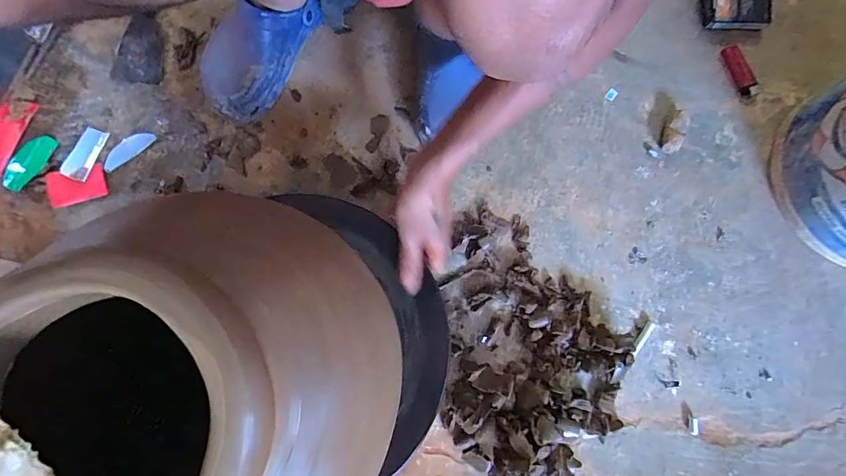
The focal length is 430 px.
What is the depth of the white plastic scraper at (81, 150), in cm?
59.3
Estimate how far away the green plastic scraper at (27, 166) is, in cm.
59.3
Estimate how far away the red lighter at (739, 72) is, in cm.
63.8
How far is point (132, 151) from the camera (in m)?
0.597
